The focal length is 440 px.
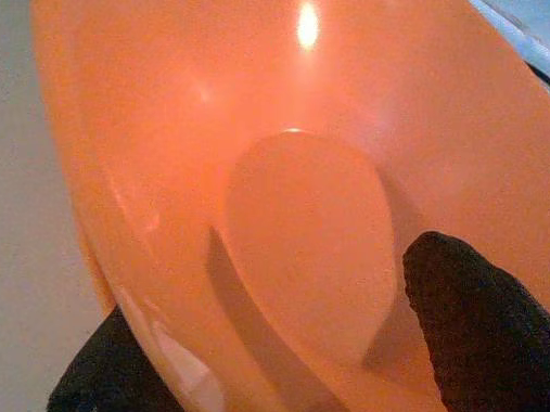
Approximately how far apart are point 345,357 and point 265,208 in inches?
2.22

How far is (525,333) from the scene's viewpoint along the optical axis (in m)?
0.065

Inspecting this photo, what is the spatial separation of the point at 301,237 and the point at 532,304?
0.297 ft

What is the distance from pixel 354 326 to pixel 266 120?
3.31 inches

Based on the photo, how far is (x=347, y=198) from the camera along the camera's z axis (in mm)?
176

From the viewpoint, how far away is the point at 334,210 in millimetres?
169

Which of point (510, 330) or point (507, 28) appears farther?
point (507, 28)

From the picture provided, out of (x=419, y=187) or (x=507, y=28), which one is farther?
(x=507, y=28)

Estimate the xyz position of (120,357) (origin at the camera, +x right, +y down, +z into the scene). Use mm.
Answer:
(-23, 23, 65)

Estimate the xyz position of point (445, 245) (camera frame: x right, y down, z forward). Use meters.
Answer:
(0.035, 0.008, 0.089)

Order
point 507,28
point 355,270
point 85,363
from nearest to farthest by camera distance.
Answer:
point 85,363 → point 355,270 → point 507,28

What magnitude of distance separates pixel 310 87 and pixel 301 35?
0.80 inches

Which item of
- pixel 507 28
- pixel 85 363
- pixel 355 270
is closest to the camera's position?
pixel 85 363

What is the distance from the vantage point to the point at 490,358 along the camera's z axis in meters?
0.069

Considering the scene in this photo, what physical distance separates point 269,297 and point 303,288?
1.3 cm

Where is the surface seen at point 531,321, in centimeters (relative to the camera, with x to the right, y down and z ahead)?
(4.0, 1.8, 6.7)

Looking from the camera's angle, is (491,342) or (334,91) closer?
(491,342)

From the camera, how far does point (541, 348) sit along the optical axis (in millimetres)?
63

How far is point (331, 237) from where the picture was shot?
160mm

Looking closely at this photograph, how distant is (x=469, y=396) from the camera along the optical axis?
0.242 ft

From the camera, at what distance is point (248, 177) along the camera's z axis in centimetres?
15.7

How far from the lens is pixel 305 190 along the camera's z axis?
0.168 m

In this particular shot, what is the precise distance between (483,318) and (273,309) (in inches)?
2.81
